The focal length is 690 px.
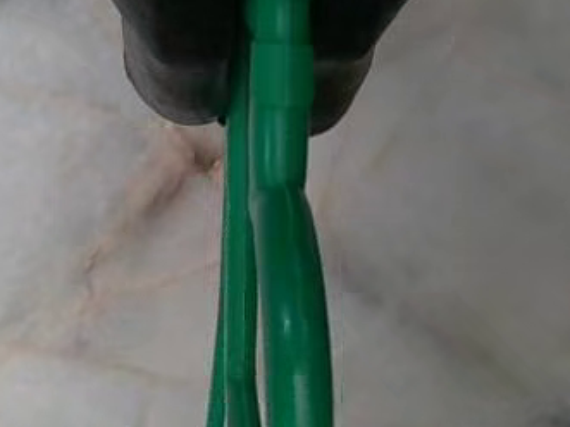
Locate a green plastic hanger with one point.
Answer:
(283, 310)

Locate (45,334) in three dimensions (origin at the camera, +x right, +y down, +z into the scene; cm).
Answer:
(-22.0, 11.1, 61.7)

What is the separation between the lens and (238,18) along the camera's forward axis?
6.6 centimetres

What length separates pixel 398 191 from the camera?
69.8 cm

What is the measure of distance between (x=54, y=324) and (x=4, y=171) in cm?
14.7

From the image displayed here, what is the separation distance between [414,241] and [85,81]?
14.58 inches

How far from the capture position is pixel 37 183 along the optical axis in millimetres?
589

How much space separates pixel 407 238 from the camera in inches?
28.36

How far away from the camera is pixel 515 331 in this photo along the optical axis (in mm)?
823

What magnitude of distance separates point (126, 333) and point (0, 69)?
26.4 cm

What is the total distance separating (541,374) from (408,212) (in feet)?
0.958

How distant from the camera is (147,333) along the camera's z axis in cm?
63.6

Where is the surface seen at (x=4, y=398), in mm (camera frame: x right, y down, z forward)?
(-260, 171, 621)

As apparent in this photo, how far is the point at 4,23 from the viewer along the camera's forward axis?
0.566 meters

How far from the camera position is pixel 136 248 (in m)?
0.618
